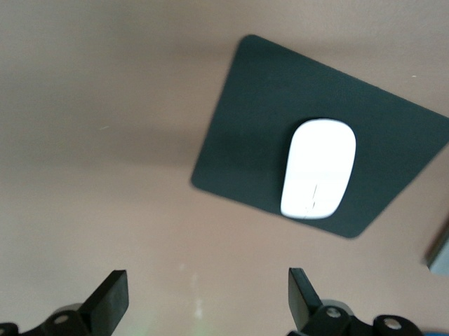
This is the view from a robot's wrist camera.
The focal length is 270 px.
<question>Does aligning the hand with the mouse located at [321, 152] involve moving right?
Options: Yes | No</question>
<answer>Yes</answer>
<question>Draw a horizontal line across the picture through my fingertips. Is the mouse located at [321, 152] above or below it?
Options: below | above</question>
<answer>above</answer>
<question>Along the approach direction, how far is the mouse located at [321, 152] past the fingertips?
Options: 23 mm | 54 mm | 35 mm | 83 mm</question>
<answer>83 mm</answer>
